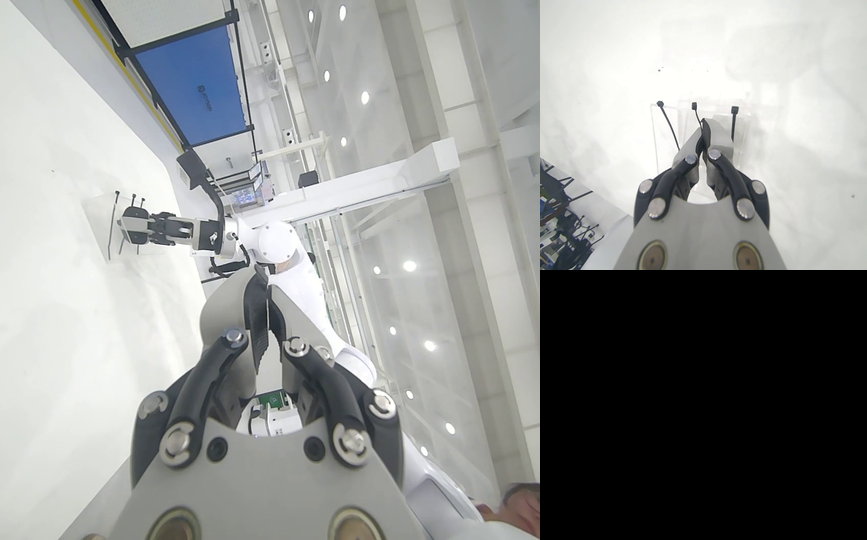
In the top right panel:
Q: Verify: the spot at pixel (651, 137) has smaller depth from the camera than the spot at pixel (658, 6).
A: no
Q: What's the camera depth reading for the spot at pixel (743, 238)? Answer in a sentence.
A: It's roughly 1.9 inches from the lens.
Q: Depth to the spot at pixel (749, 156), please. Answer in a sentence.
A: Its depth is about 5.3 inches.
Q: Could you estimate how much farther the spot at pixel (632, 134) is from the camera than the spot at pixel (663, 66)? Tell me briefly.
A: Just about 2.4 inches.
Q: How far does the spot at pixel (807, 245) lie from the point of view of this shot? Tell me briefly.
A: About 5.8 inches from the camera.
